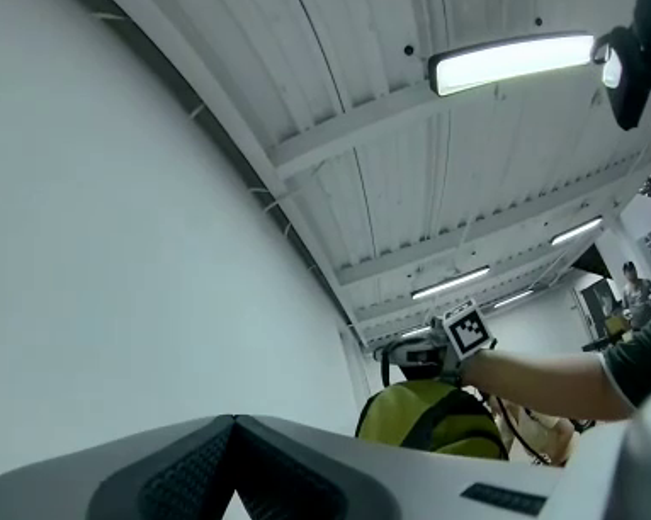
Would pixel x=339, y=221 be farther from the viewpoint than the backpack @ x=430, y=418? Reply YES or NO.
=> YES
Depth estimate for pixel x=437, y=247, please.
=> 314.0 centimeters
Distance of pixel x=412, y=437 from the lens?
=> 31.0 centimeters
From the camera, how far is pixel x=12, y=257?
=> 16.6 centimeters
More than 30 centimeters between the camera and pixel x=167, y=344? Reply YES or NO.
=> YES
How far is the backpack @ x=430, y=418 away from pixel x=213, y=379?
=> 45.0 centimeters
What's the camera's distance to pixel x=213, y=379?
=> 51.2 centimeters
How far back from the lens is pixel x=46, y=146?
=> 25.7 centimeters
